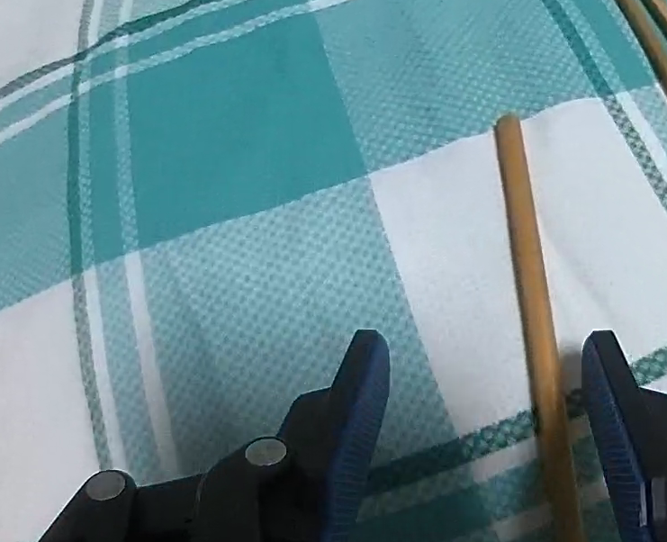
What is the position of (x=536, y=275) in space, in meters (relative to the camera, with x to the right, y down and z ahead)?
(0.051, 0.001, 0.133)

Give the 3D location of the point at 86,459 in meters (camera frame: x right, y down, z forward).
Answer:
(-0.074, 0.055, 0.144)

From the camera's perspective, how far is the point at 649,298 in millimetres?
126

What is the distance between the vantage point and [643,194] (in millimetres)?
135

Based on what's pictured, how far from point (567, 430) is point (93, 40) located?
0.711 feet

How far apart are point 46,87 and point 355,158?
137mm

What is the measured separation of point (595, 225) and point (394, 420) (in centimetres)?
7.3

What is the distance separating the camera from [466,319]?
136mm

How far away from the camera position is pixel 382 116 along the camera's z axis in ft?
0.526

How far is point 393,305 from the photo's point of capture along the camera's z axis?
0.462 feet

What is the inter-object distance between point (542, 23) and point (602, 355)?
118mm

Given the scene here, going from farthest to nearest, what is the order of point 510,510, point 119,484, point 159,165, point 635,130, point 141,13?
point 141,13, point 159,165, point 635,130, point 510,510, point 119,484

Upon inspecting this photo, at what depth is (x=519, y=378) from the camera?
0.128 meters

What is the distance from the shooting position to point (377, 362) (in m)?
0.111

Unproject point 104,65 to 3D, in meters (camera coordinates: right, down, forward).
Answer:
(-0.092, -0.073, 0.192)

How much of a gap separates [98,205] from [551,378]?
0.473 ft

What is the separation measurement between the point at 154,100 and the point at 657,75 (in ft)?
0.556

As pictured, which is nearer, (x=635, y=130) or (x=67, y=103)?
(x=635, y=130)

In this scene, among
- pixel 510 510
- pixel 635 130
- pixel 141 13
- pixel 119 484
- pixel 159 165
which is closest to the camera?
pixel 119 484

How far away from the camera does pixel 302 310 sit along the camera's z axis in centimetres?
14.6

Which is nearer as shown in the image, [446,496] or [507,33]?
[446,496]

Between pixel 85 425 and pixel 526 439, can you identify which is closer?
pixel 526 439

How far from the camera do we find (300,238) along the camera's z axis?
15.2 cm
